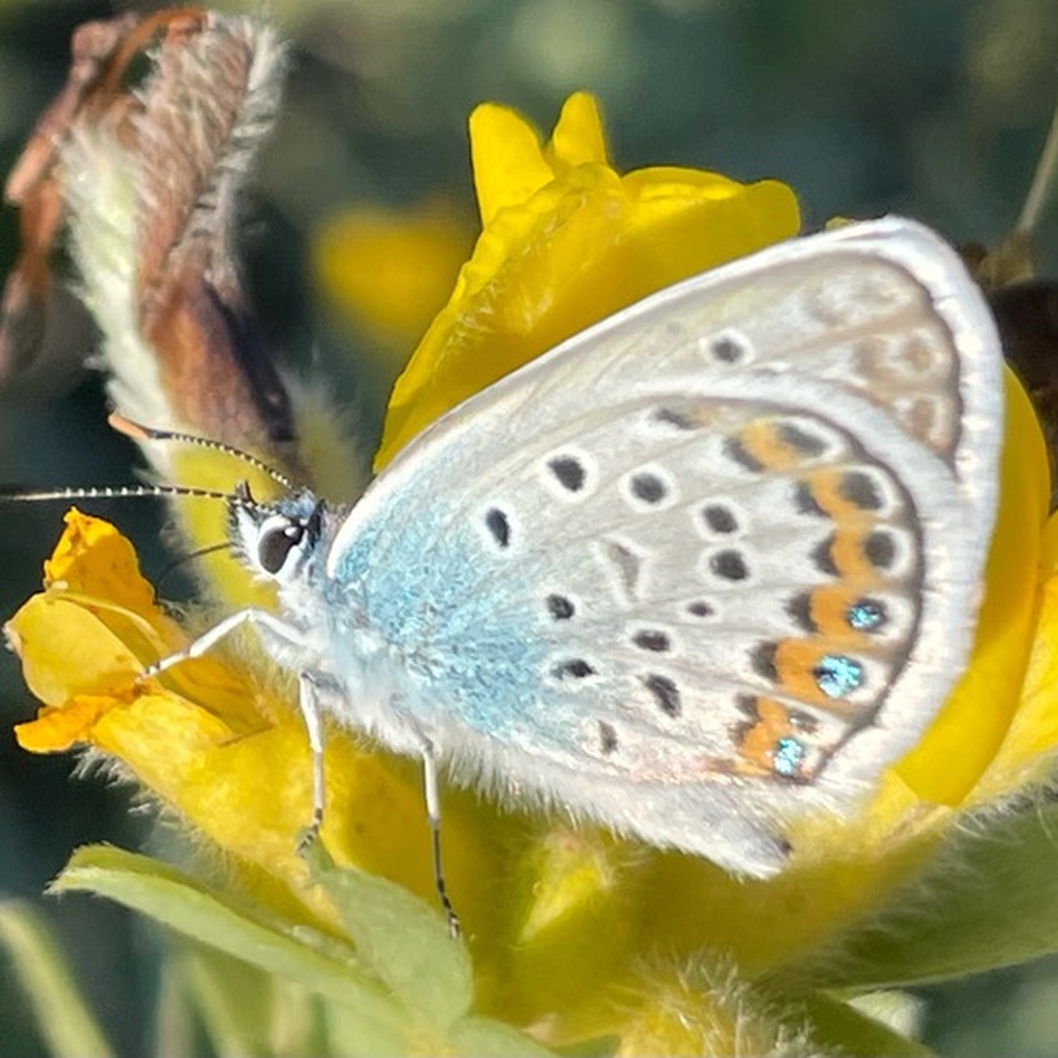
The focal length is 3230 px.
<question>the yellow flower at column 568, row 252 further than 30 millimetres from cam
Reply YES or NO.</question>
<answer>YES</answer>
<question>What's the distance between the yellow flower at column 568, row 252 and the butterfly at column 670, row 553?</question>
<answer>6 millimetres</answer>
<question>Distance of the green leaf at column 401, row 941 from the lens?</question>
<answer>52 millimetres</answer>
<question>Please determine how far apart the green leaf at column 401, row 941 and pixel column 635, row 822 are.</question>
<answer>7 millimetres</answer>
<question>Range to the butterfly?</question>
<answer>58 millimetres</answer>
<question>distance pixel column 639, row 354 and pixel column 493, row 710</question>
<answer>9 millimetres</answer>
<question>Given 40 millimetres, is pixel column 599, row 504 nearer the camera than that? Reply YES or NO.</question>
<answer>NO</answer>
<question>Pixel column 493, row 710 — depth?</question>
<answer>61 millimetres</answer>
